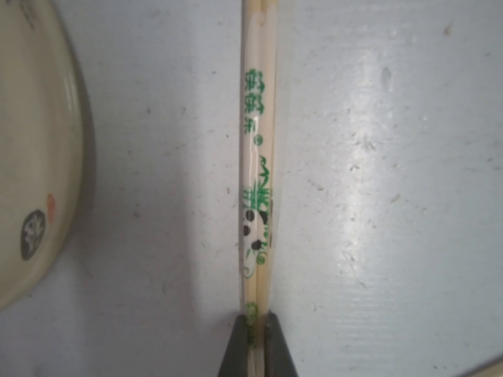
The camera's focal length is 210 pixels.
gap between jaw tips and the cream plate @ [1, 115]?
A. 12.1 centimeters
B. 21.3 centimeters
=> A. 12.1 centimeters
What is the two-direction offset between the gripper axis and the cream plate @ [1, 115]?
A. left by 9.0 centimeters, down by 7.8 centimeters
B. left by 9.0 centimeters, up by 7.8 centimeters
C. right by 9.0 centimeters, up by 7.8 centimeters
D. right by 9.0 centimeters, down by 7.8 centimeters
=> B. left by 9.0 centimeters, up by 7.8 centimeters
